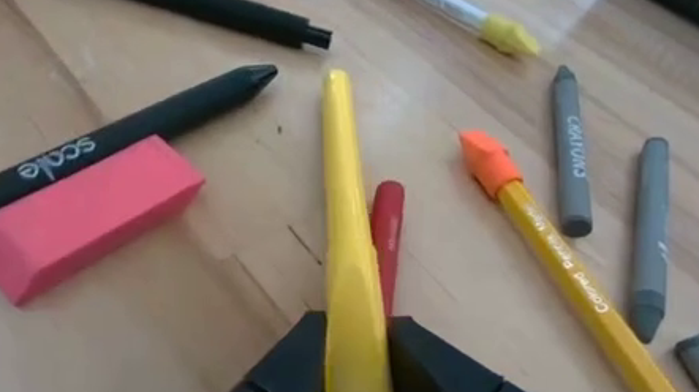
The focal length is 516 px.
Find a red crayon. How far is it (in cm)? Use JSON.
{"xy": [387, 230], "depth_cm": 12.2}
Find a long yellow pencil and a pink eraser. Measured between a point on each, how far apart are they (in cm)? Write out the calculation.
Long yellow pencil: at (342, 198), depth ≈ 11.6 cm
Pink eraser: at (84, 214), depth ≈ 10.5 cm
Gap across the image ≈ 5.3 cm
Depth gap = 11.6 − 10.5 = 1.1 cm
Distance = √(gap across the image² + depth gap²) = √(5.3² + 1.1²) = 5.4 cm
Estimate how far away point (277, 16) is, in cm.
16.1
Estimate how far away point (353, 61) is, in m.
0.165
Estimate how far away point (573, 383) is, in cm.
11.2
